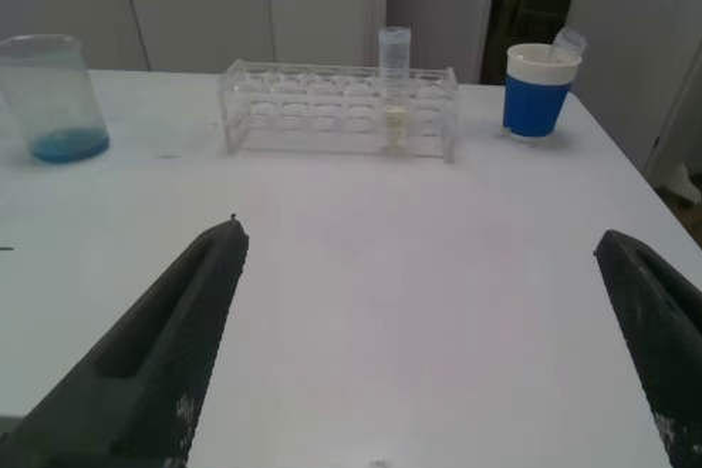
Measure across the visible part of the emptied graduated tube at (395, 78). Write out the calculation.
Physical size: about 12.1 cm
Opposite edges: (395, 27), (395, 154)
Size in the image = 154 - 27 = 127 px
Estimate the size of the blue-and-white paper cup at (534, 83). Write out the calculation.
Physical size: about 9.9 cm
Opposite edges: (518, 134), (547, 46)
Size in the image = sqrt((547 - 518)^2 + (134 - 46)^2) = 93 px
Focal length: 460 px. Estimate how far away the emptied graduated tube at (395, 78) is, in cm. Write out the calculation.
Distance = focal length * physical size / size in the image = 460 * 12.1 / 127 = 43.8 cm
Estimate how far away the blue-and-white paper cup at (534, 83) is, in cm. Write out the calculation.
Distance = focal length * physical size / size in the image = 460 * 9.9 / 93 = 49.0 cm
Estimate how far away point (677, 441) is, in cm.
8.5
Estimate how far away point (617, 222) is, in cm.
40.9
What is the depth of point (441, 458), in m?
0.237
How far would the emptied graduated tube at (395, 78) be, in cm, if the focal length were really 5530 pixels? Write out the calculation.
Distance = focal length * physical size / size in the image = 5530 * 12.1 / 127 = 526.9 cm
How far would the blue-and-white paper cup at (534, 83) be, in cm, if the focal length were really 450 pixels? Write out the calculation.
Distance = focal length * physical size / size in the image = 450 * 9.9 / 93 = 47.9 cm
